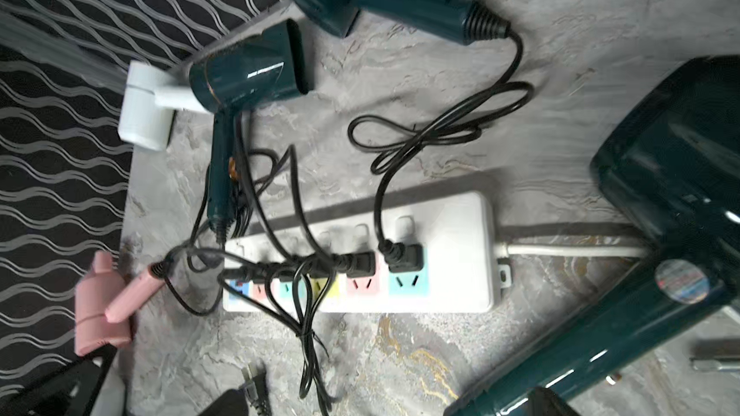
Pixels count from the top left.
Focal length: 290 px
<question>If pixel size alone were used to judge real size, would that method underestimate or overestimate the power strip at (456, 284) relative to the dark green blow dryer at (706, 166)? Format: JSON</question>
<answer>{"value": "underestimate"}</answer>
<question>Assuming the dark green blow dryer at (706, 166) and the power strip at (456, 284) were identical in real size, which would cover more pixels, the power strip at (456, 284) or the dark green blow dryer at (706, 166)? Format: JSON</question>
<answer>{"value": "the dark green blow dryer"}</answer>
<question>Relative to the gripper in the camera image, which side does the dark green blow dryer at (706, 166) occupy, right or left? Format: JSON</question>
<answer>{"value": "right"}</answer>
